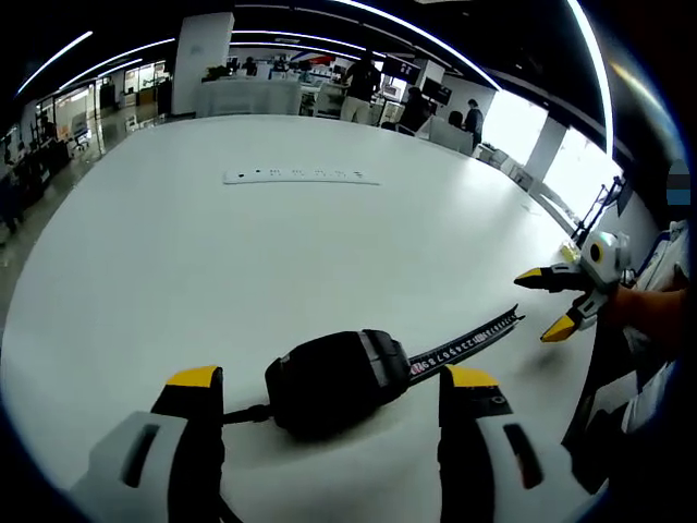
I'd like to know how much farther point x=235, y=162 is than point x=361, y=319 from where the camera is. 0.168 meters
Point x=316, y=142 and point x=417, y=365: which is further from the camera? point x=316, y=142
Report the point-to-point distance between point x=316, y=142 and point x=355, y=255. 0.436 meters
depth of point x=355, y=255 0.276 meters
